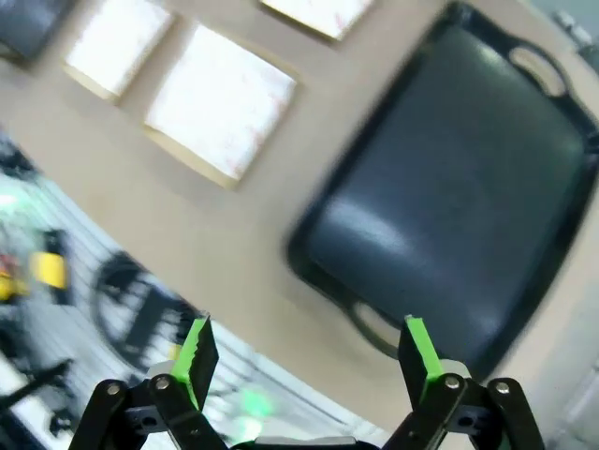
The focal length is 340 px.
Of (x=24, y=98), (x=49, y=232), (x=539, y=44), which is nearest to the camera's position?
(x=539, y=44)

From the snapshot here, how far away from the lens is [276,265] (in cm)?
37.4

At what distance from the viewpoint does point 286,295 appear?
37.4 cm

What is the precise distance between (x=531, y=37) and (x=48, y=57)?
0.72m

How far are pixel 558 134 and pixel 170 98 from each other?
0.49 metres

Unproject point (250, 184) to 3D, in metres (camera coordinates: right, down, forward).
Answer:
(-0.055, -0.053, 0.371)

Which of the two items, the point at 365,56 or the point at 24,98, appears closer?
the point at 365,56

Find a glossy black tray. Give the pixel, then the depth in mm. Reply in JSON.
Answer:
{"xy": [449, 187], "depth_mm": 347}

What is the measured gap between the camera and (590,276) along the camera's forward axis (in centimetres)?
33.7

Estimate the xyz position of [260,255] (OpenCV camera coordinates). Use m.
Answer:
(-0.044, 0.026, 0.375)

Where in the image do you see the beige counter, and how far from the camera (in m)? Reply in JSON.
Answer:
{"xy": [235, 235], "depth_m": 0.376}

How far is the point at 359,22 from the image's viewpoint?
34.9 cm

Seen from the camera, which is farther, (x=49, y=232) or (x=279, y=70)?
(x=49, y=232)

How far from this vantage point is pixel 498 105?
338 mm

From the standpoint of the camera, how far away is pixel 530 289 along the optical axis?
339mm

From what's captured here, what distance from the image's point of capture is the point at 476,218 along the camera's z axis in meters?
0.35

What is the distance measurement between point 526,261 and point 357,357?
0.23 metres

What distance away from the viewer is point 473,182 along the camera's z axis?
345 mm

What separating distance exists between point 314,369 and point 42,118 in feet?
1.73
